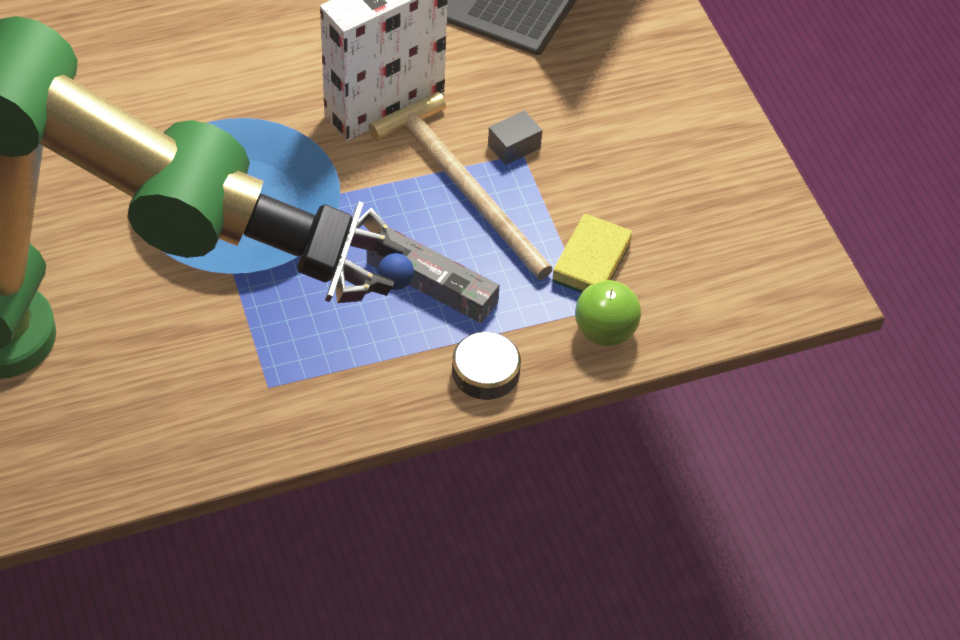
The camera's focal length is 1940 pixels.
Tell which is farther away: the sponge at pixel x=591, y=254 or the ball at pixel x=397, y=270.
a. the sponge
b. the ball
a.
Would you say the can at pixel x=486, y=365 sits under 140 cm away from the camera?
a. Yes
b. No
b.
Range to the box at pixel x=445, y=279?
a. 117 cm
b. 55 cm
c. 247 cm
c.
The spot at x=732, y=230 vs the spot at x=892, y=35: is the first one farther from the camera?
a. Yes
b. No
b.
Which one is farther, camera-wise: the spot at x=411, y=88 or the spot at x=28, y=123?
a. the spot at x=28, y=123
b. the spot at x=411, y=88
b.
